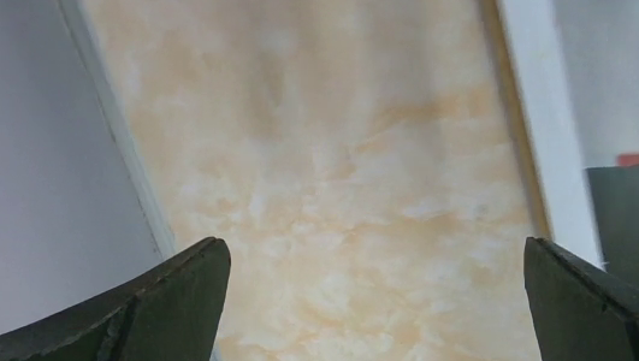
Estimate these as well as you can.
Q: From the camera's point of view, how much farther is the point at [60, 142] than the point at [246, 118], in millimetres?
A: 51 millimetres
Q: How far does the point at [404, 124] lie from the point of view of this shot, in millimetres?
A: 210 millimetres
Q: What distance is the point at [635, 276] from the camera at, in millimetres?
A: 195 millimetres
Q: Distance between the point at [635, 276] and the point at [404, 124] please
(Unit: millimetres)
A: 111 millimetres
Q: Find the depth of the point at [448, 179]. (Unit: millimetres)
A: 212 millimetres
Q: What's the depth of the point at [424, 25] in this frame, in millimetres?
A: 192 millimetres
